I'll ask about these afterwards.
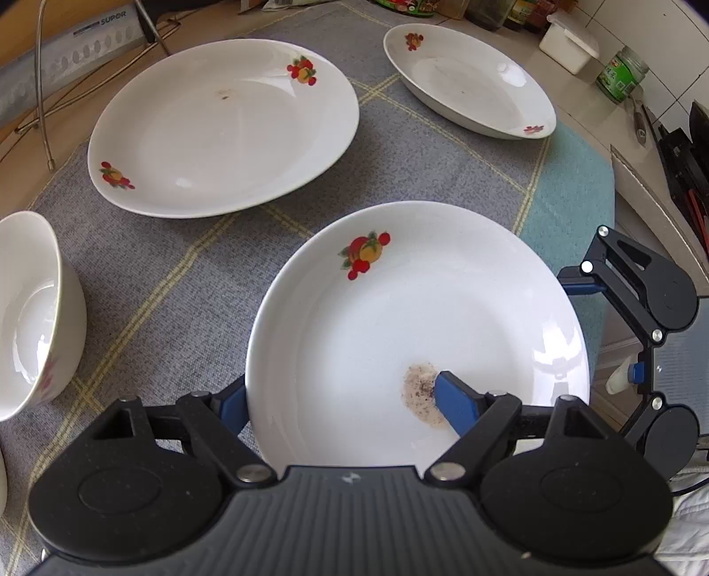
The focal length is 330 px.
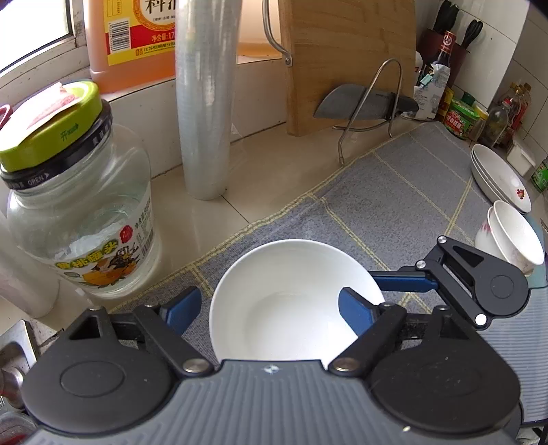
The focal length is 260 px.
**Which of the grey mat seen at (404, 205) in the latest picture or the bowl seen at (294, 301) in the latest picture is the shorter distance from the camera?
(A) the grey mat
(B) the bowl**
B

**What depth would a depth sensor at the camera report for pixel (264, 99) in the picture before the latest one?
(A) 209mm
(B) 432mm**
A

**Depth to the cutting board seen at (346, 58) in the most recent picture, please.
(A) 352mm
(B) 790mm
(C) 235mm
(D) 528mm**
C

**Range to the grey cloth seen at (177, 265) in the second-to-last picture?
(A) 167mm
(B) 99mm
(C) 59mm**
A

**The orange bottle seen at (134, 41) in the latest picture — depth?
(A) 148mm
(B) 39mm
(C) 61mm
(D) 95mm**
A

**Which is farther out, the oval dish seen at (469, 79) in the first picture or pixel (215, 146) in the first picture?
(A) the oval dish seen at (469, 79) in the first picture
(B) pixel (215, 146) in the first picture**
A

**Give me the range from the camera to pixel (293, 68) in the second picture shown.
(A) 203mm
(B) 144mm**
A

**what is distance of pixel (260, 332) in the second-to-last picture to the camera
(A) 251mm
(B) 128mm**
B

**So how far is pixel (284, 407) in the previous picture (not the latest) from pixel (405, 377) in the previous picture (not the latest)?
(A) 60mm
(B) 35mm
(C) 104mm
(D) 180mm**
A

